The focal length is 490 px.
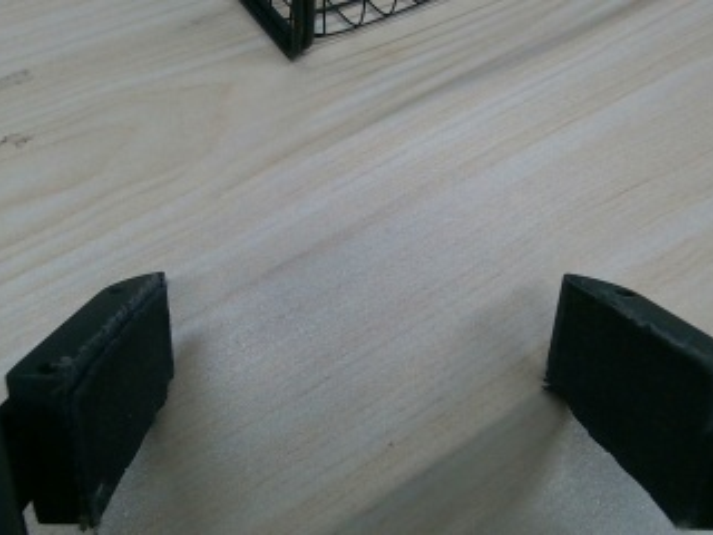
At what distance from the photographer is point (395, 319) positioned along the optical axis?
4.64 inches

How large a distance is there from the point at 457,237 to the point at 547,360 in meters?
0.037

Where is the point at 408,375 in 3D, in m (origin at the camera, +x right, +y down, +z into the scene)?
(0.012, 0.025, 0.112)

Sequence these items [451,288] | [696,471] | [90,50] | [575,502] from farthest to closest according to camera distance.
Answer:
[90,50]
[451,288]
[575,502]
[696,471]

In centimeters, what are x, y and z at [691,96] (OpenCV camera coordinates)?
(10.5, -5.3, 15.9)

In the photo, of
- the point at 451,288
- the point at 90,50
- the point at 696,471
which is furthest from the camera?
the point at 90,50

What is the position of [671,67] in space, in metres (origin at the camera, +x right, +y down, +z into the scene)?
(0.103, -0.065, 0.165)

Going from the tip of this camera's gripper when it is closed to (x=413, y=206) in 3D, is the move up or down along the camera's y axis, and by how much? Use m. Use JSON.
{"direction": "up", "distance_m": 0.024}

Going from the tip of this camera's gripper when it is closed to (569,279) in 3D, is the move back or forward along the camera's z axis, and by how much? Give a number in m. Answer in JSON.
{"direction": "back", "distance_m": 0.023}

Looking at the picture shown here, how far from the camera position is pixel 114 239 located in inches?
4.85

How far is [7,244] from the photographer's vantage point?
121mm

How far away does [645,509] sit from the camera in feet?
0.289

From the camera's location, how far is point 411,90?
6.10 inches

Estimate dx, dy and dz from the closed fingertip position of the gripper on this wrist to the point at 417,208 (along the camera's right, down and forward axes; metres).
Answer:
(0.016, -0.024, 0.020)

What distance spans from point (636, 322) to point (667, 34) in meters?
0.145

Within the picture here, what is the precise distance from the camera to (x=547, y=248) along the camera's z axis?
5.11 inches

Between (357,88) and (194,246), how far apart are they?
0.241 ft

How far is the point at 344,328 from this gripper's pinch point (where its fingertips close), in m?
0.008

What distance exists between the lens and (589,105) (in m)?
0.155

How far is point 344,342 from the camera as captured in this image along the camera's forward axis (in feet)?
0.375

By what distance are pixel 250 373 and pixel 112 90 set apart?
104 mm

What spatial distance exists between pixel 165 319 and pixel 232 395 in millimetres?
27

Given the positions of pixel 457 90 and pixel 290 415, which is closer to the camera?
pixel 290 415

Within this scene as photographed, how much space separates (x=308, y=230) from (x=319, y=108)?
0.147 feet

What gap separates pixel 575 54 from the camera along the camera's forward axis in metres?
0.166

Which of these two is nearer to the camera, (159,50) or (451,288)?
(451,288)

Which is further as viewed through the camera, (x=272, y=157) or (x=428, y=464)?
(x=272, y=157)
